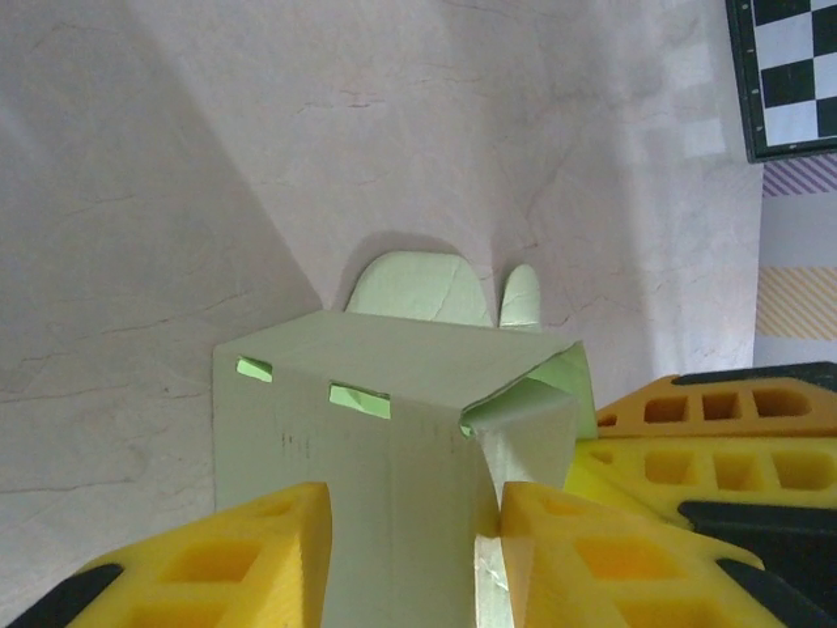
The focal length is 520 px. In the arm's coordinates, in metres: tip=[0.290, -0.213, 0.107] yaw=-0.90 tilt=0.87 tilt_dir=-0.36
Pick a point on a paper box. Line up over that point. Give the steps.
Paper box: pixel (413, 415)
Spot straight below the gripper: (415, 510)
Error right in the picture ≈ 0.002 m
Error up in the picture ≈ 0.017 m
Picture right, in the arm's axes = (cos(yaw), sin(yaw)) = (cos(-0.90), sin(-0.90)) = (0.622, -0.783)
Picture up, in the arm's axes = (-sin(yaw), cos(yaw)) = (0.783, 0.622)
Move = error right × picture right + error up × picture up = 0.002 × (0.622, -0.783) + 0.017 × (0.783, 0.622) = (0.015, 0.009) m
Goal = tip + move = (0.290, -0.213) + (0.015, 0.009) = (0.305, -0.204) m
Distance to move = √(0.015² + 0.009²) = 0.017 m
Lined up to begin with (within 0.02 m)? 0.017 < 0.02, so yes
